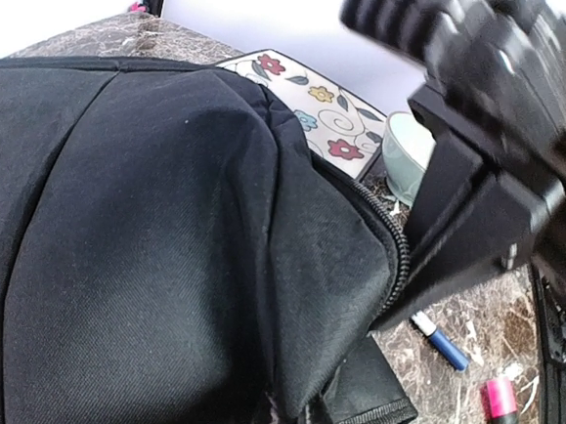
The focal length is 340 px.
In this picture, how far from the camera is the spot at pixel (239,16)? Answer: 491 millimetres
Which one's nearer, the spot at pixel (443,416) or the spot at pixel (166,386)? Answer: the spot at pixel (166,386)
Work out how much farther the spot at pixel (203,57) lies from the camera than the spot at pixel (283,407) does. Answer: 332 millimetres
what depth is the spot at pixel (515,360) at Answer: 247 millimetres
Estimate how far from the lens the spot at pixel (506,254) is. Answer: 88 millimetres
What is the Euclidean distance between the spot at pixel (203,57) and the spot at pixel (515,360)? Answer: 502 millimetres
